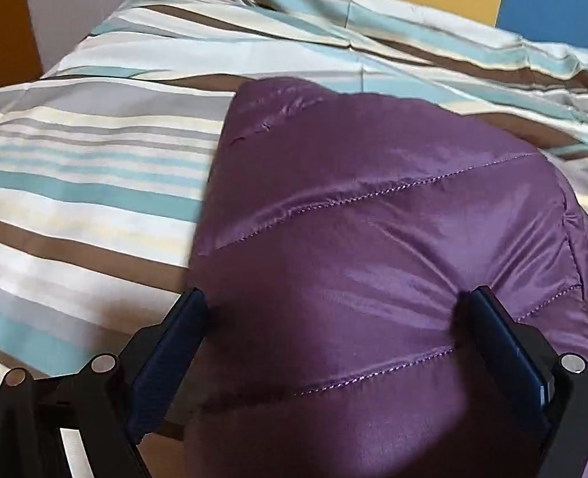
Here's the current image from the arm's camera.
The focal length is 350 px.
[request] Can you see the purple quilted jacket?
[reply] yep
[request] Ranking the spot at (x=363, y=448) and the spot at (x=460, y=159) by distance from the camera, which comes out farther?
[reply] the spot at (x=460, y=159)
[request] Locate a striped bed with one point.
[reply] (x=54, y=182)
